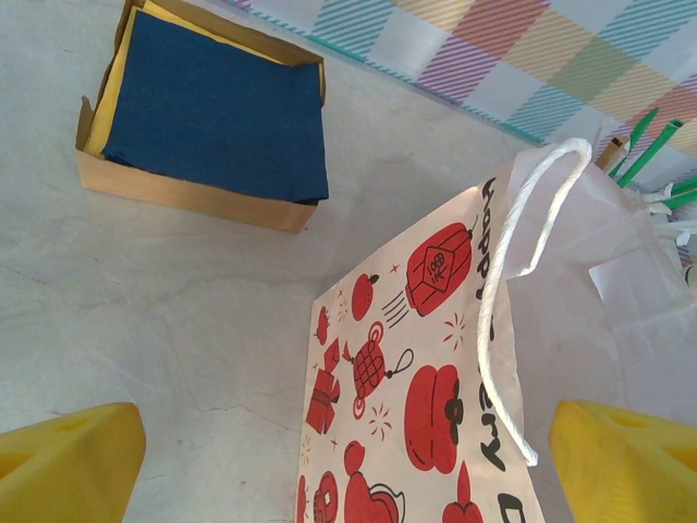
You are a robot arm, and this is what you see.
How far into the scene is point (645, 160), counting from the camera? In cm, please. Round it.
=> 52 cm.
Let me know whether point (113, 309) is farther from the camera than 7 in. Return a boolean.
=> True
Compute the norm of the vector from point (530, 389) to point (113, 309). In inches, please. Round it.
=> 13 in.
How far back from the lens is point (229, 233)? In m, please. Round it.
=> 0.42 m.
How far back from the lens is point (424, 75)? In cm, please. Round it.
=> 65 cm.
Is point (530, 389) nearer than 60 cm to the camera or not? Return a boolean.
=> True
